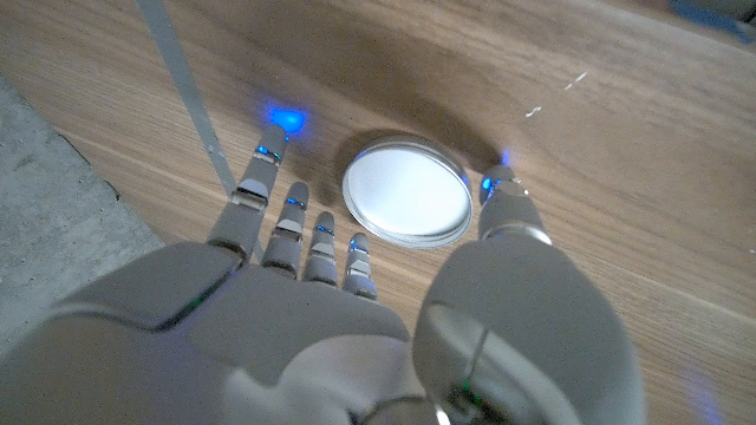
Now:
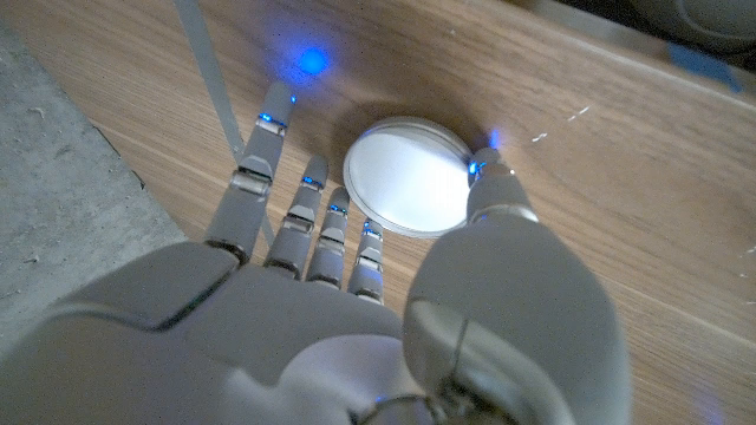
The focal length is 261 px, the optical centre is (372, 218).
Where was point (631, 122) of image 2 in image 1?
[633, 86]
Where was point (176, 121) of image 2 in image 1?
[146, 122]
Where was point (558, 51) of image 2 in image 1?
[551, 8]
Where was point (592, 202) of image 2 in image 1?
[591, 181]
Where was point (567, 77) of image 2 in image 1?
[562, 39]
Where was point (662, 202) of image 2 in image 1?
[666, 176]
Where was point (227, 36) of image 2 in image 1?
[189, 19]
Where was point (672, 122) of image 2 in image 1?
[679, 82]
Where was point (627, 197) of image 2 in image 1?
[629, 173]
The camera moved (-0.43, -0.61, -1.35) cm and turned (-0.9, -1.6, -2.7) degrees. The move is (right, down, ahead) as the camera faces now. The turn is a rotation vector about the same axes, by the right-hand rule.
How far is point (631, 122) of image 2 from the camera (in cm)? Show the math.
Match in image 1: (633, 86)
Lens distortion: small, but non-square pixels can throw off triangulation
Depth ~ 11.1 cm
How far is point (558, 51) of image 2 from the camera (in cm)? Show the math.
Match in image 1: (551, 8)
Lens distortion: small, but non-square pixels can throw off triangulation
Depth ~ 10.4 cm
